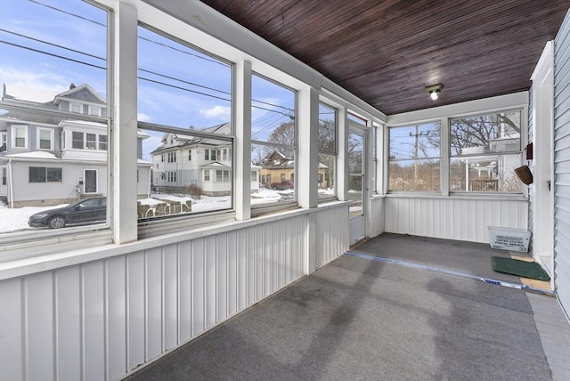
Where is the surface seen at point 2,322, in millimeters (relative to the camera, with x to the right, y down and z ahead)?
(-1340, 627, 1198)

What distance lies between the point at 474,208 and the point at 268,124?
170 inches

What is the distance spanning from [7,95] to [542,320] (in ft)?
13.4

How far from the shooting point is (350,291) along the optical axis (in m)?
2.78

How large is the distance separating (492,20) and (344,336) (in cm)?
304

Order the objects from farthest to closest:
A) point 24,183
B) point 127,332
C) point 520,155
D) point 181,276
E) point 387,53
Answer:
point 520,155, point 387,53, point 181,276, point 127,332, point 24,183

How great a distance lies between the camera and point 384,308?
243 cm

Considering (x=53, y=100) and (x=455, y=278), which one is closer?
(x=53, y=100)

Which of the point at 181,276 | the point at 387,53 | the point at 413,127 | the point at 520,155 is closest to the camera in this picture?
the point at 181,276

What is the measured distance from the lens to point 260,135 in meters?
2.76

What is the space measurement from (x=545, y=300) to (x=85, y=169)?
13.6 ft

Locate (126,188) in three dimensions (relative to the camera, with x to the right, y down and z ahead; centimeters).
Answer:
(-101, -1, 162)

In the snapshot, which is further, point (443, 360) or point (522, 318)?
point (522, 318)

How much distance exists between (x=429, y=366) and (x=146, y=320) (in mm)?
1931

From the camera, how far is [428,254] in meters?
4.08

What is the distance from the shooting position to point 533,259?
3688 mm

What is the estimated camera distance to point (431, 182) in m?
5.22

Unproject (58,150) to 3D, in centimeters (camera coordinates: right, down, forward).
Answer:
(-130, -23, 145)

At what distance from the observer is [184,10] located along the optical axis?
1.81 meters

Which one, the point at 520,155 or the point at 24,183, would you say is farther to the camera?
the point at 520,155

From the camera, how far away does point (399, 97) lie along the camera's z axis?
4.34m

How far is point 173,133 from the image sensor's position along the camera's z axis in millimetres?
1972

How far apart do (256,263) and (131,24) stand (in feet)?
7.01
